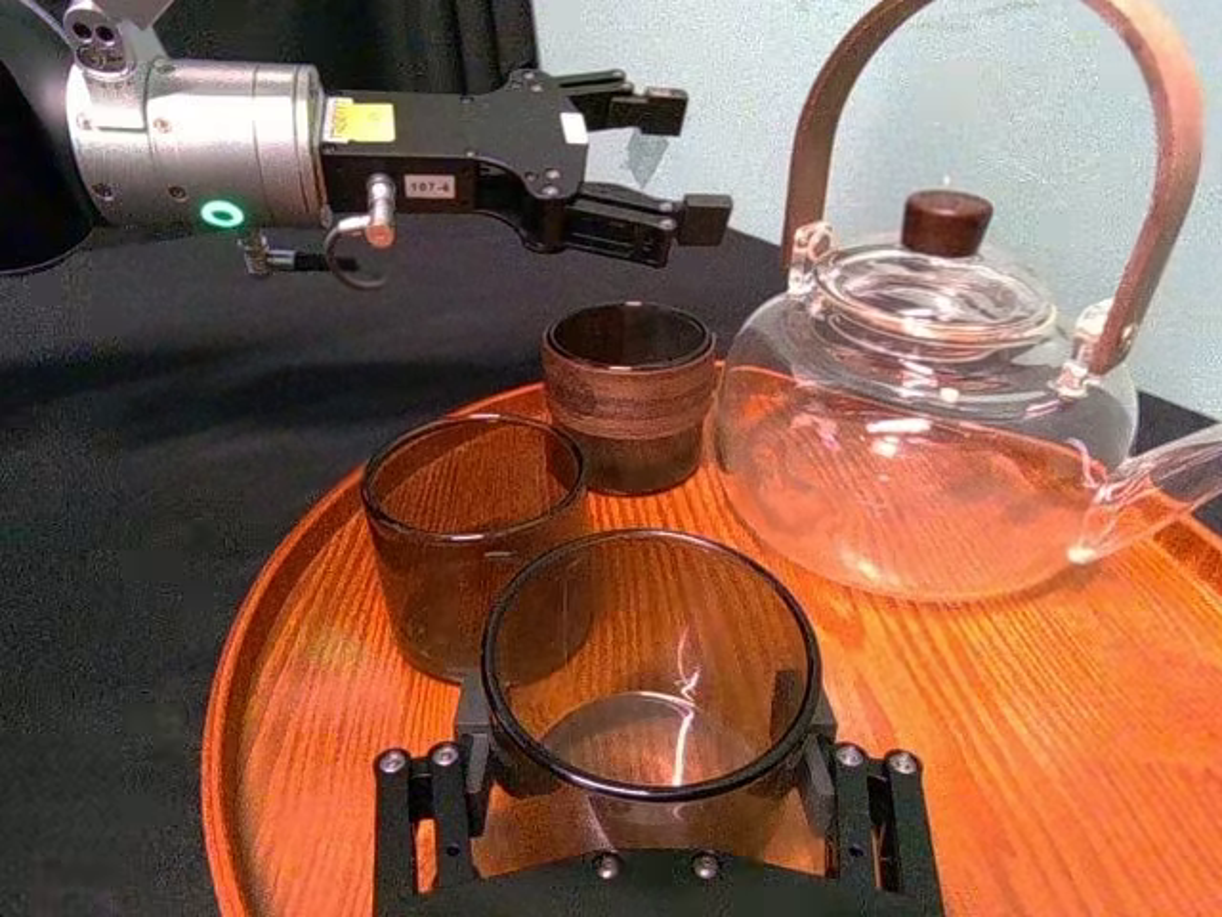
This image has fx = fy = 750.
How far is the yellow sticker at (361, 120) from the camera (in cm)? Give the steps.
Actual span ≈ 2.4 cm
Edges: (327, 120), (394, 120)
Span in pixels = 394 - 327 = 67 px
Distance = focal length × actual span / span in pixels = 750 × 2.4 / 67 = 26.9 cm
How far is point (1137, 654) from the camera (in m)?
0.24
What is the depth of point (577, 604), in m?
0.19
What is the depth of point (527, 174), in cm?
27.3
